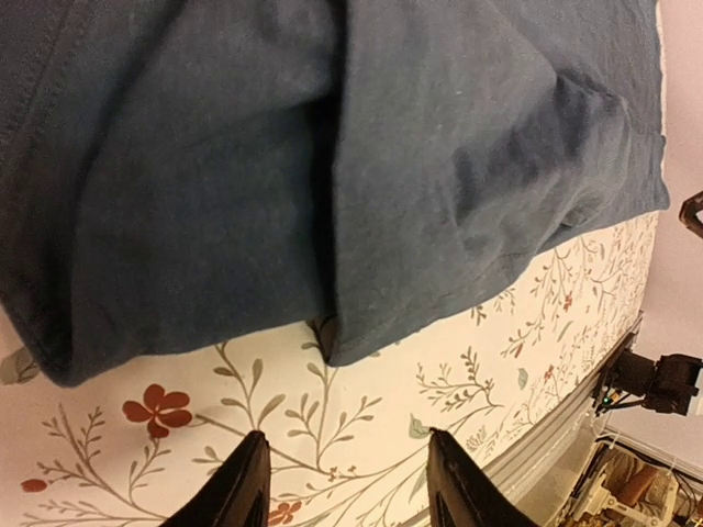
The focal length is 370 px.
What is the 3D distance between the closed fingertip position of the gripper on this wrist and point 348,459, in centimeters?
6.0

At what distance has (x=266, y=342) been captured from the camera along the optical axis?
4.26 inches

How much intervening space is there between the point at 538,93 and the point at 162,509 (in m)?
0.225

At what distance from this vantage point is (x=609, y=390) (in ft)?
1.471

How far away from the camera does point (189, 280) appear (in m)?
0.084

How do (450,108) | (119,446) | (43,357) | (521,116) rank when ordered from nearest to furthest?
(43,357), (119,446), (450,108), (521,116)

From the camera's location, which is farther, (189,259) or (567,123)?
(567,123)

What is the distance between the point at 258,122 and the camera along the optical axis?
8.5 centimetres

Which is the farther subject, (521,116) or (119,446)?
(521,116)

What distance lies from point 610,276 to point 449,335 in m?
0.288

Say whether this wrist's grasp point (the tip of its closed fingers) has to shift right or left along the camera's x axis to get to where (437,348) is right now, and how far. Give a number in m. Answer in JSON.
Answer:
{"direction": "right", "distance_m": 0.039}

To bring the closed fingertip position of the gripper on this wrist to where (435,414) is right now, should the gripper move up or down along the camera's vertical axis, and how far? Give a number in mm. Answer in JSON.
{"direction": "down", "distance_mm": 27}

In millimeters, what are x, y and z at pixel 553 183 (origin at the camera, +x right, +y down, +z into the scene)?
(84, -31, 136)

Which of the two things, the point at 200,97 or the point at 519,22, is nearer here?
the point at 200,97

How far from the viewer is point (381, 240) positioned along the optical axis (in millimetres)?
104

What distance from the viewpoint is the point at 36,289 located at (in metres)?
0.062

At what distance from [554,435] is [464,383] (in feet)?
0.904

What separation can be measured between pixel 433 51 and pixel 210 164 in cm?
7.0

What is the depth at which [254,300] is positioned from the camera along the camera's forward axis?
95mm

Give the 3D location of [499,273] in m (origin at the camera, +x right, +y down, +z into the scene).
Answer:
(0.065, 0.007, 0.152)

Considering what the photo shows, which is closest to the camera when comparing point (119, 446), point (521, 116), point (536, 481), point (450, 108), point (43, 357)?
point (43, 357)

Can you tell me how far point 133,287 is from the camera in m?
0.073

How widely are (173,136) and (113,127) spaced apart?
14mm

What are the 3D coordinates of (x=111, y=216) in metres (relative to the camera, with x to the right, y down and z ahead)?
(-0.050, -0.009, 0.069)

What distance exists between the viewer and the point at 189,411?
0.097 metres

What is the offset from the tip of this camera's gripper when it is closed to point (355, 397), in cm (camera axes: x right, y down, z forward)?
(0.2, 0.1, 4.2)

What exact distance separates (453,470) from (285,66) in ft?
0.322
